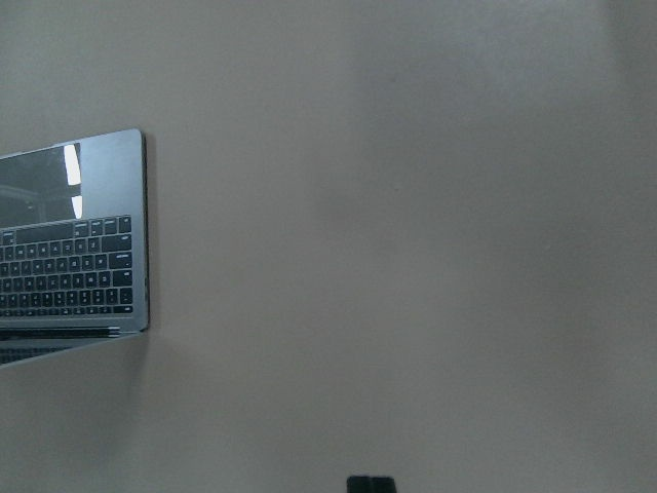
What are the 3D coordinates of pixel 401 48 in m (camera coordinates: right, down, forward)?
(0.064, -0.172, 0.416)

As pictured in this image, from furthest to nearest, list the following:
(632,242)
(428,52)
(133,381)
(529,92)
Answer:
1. (133,381)
2. (428,52)
3. (529,92)
4. (632,242)

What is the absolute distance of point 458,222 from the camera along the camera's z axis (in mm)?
396

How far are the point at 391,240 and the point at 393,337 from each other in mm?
84

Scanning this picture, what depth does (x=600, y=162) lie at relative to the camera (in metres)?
0.364

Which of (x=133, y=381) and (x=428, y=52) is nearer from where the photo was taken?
(x=428, y=52)

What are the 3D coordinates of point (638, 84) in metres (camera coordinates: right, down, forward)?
(0.235, -0.121, 0.358)

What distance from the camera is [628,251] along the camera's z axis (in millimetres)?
356

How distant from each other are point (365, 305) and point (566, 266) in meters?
0.164

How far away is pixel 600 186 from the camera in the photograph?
36.4 centimetres

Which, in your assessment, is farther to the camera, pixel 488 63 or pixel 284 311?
pixel 284 311

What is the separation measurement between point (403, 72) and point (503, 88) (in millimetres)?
85

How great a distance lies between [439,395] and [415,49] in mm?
297

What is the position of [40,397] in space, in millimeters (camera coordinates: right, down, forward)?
(-325, 173, 533)

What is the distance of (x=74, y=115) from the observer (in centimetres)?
52.9

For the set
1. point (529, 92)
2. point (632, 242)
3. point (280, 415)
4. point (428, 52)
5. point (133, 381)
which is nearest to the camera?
point (632, 242)

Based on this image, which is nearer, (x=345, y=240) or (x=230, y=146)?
(x=345, y=240)

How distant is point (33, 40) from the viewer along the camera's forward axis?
1.818 ft

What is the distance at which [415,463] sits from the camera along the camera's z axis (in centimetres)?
40.0

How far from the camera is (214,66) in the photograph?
47.6 centimetres

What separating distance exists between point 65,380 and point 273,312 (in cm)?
26.5

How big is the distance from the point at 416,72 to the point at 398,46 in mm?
29

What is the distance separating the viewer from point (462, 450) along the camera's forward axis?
38.8 cm
